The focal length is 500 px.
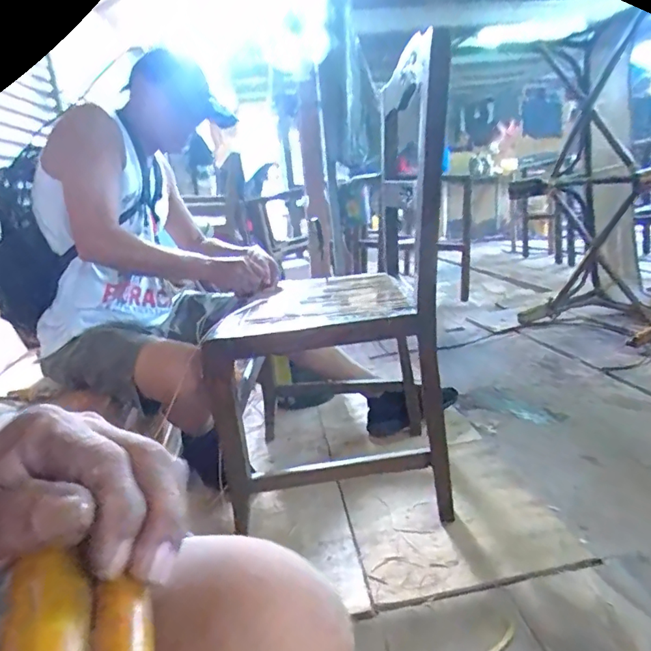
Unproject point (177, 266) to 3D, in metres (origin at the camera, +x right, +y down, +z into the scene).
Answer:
(-0.319, -0.127, 1.078)

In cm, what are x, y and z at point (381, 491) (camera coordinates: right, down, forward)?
(12.4, 36.7, 110.6)

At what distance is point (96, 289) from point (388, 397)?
0.789 meters

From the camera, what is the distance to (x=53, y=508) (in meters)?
0.174

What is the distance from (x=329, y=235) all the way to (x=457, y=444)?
5.799ft

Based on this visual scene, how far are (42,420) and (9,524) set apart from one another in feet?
0.136

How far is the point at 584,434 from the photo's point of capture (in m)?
1.354

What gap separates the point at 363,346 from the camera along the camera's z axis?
2.149 m

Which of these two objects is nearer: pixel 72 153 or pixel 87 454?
pixel 87 454

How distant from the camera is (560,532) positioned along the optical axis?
0.935m

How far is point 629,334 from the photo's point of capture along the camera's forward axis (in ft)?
6.381

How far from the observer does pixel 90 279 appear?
1132mm

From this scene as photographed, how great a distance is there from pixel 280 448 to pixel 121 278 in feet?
2.025

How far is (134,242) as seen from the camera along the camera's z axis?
3.473 ft

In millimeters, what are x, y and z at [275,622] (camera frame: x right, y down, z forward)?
(-24, 141, 238)

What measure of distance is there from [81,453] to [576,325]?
2344mm

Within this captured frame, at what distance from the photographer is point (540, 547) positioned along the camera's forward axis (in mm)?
903

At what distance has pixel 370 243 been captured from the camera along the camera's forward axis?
2.944m

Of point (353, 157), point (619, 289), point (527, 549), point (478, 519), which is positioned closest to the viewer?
point (527, 549)

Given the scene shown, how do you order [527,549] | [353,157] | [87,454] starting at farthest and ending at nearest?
[353,157], [527,549], [87,454]

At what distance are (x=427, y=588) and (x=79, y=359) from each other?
2.649 feet

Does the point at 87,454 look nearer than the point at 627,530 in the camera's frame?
Yes

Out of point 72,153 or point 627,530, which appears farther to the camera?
point 72,153
